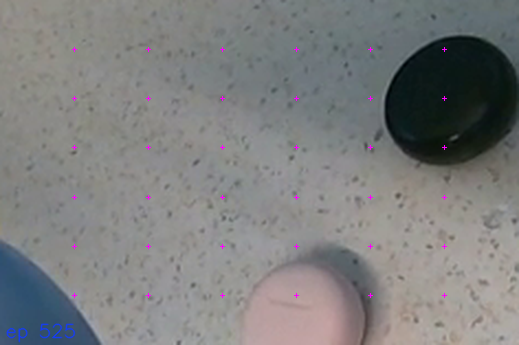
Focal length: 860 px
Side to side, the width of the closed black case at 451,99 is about 47 millimeters.
